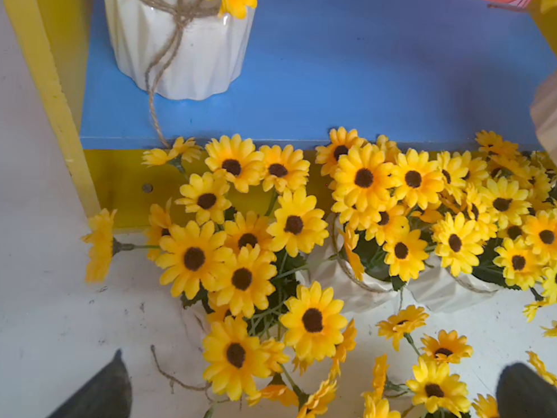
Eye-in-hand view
1. What's the distance between the gripper's fingertips and the outer pot located at (206, 66)?
A. 277 mm B. 192 mm C. 133 mm
B. 192 mm
2. To aim at the blue board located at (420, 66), where should the TCP go, across and up or down?
A. left 102 mm, then up 9 mm B. right 102 mm, then up 9 mm
B. right 102 mm, then up 9 mm
3. Q: lateral offset of the sunflower located at (195, 256) from the end effector's fingertips.
A. right 60 mm B. left 60 mm
B. left 60 mm
4. Camera-to-blue board range?
A. 1538 mm B. 356 mm C. 740 mm
B. 356 mm
5. gripper pushed 200 mm where it points... still short of the sunflower located at (195, 256)?
A. No B. Yes
A. No
